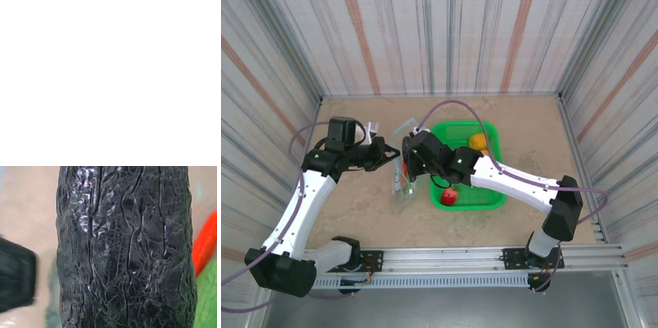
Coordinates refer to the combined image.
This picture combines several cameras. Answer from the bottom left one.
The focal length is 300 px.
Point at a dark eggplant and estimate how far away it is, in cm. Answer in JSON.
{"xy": [123, 254], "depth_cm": 7.7}
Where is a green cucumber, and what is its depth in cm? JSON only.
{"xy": [212, 296], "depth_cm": 31.1}
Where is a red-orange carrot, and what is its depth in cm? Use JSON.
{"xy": [206, 241], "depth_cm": 32.6}
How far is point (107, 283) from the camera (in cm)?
7.8
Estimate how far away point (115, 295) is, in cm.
7.9
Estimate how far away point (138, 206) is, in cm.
7.6
